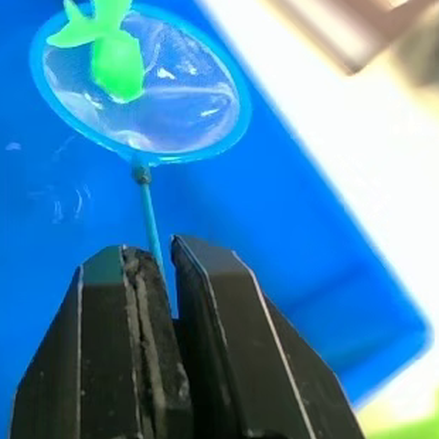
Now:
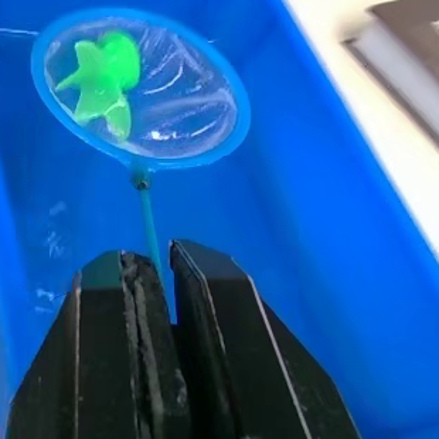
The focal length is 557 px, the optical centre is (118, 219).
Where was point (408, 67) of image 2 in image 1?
out of view
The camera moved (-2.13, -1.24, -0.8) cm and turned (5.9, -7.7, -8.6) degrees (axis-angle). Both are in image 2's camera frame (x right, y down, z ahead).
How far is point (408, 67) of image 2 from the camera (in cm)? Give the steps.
Same point in image 1: out of view, so can't triangulate
Estimated depth ≈ 41.7 cm
